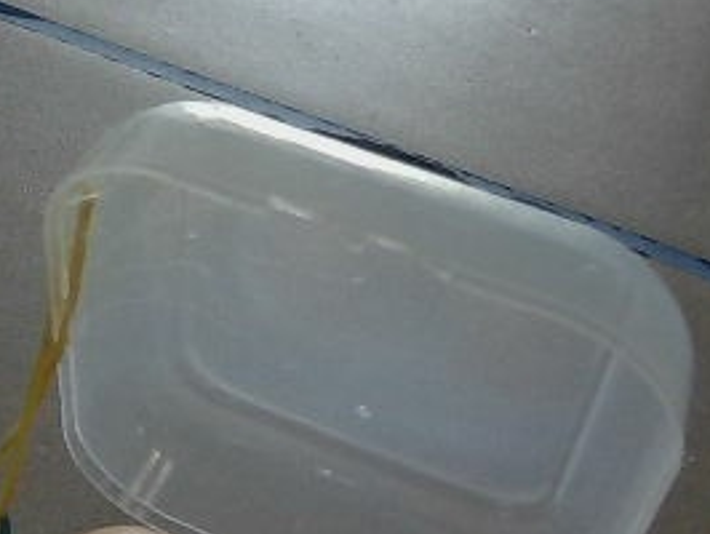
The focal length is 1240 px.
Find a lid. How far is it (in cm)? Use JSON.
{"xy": [348, 361], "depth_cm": 21.9}
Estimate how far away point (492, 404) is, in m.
0.219
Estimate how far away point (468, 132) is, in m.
0.459
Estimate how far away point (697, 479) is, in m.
0.330
